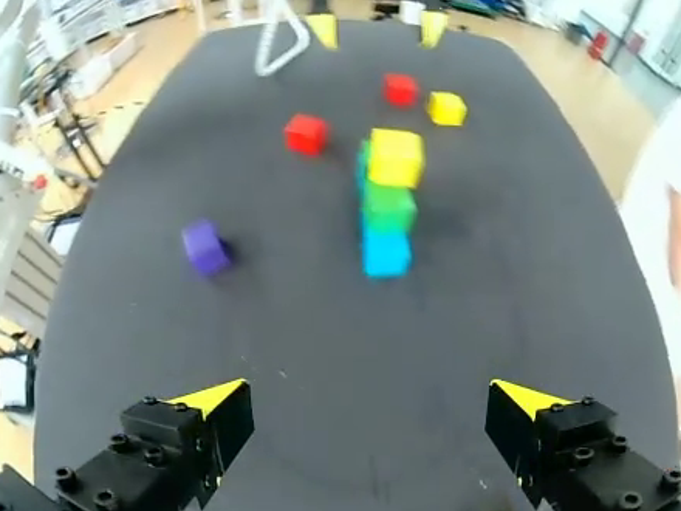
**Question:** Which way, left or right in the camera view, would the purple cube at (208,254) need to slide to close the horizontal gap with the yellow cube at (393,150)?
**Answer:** Right.

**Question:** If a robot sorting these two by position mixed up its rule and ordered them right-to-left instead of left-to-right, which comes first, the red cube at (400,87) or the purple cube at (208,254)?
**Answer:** The red cube.

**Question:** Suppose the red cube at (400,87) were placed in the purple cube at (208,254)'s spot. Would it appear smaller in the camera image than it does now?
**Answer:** No.

